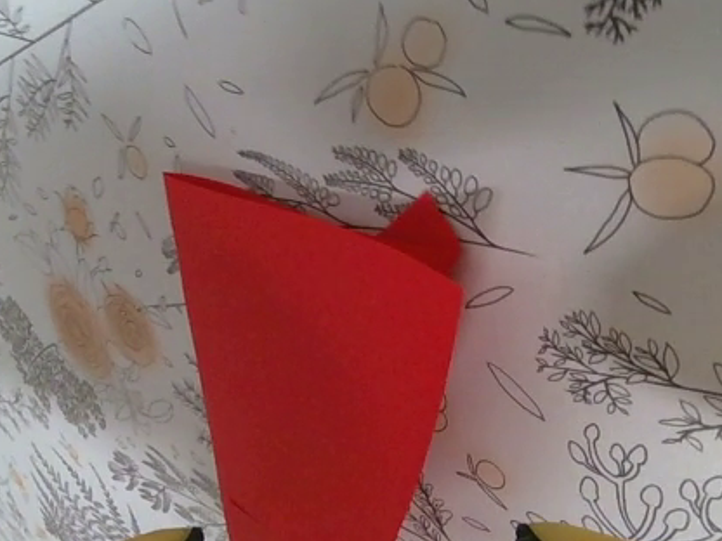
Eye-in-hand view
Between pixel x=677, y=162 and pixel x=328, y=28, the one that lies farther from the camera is pixel x=328, y=28.
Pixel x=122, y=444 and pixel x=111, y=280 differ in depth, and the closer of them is pixel x=111, y=280.
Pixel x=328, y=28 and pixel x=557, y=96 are 4 cm apart.
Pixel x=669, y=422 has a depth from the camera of 11 cm.
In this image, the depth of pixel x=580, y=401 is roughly 12 cm.
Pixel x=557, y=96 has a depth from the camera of 10 cm.
